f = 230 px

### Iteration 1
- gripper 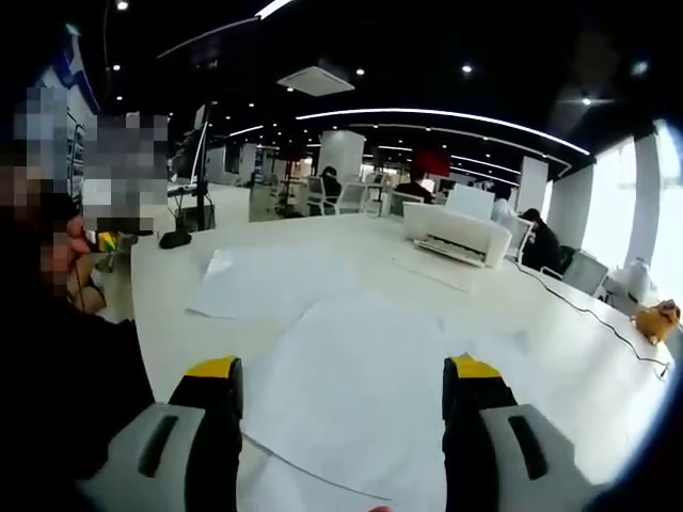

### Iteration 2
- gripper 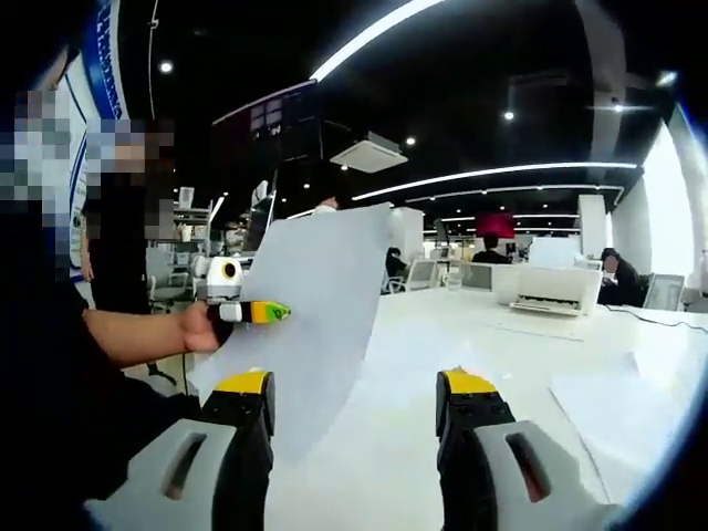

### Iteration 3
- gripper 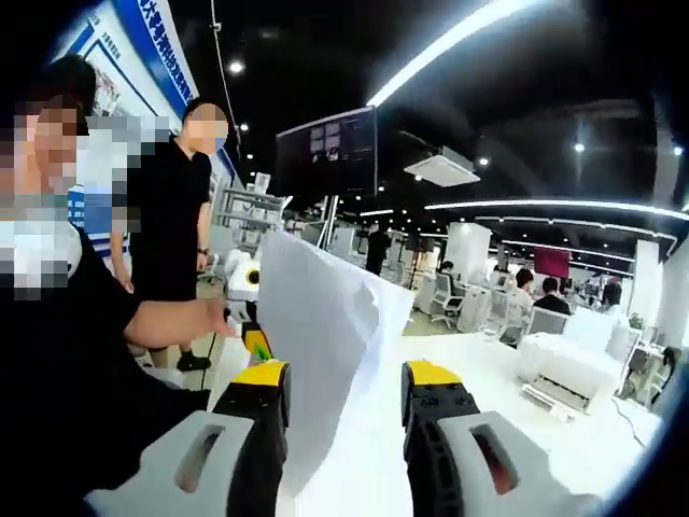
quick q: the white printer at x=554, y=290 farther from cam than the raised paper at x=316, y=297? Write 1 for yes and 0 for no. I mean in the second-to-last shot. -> 1
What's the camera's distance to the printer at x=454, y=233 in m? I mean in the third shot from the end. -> ~0.741 meters
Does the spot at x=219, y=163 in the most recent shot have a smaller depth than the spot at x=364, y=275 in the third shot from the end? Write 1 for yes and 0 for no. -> 0
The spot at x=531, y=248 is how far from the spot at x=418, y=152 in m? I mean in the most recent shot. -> ~4.487 meters
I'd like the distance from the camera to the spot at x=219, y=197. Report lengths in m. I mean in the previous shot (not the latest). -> ~4.584 meters
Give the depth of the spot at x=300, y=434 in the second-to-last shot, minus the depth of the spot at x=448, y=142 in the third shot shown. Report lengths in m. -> -2.504 meters
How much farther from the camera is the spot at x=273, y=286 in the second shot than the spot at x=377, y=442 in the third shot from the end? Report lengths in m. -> 0.161 meters
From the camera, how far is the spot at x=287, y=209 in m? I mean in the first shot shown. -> ~4.651 meters
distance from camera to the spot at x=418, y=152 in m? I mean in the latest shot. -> ~3.111 meters
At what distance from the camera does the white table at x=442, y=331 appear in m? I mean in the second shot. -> ~0.465 meters
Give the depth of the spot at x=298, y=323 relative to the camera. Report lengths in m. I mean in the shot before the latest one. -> ~0.261 meters
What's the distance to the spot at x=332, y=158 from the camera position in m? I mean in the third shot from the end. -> ~5.502 meters
